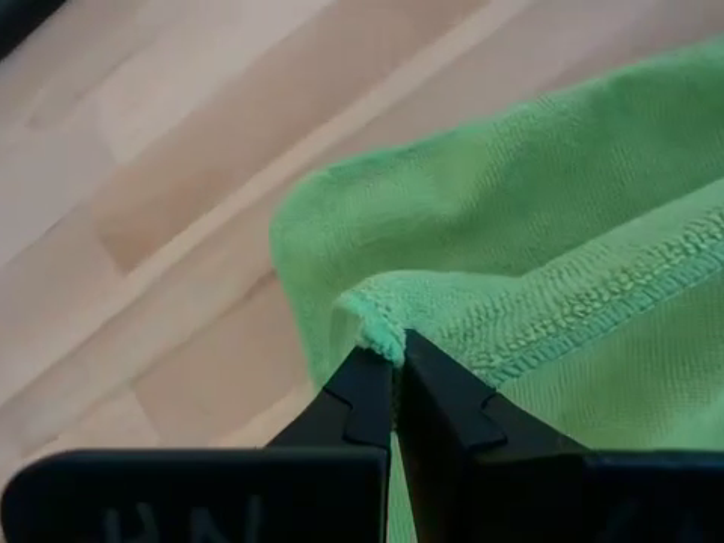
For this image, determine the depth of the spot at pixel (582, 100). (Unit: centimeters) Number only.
18.9
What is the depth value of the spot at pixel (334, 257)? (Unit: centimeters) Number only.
20.5
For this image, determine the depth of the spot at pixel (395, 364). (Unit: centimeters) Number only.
9.0
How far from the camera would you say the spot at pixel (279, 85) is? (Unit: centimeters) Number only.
23.1
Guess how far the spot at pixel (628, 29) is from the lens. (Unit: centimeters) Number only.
20.3
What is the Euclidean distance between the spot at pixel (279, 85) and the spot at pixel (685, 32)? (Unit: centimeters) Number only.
17.2
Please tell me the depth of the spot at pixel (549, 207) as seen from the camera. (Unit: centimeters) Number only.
19.5
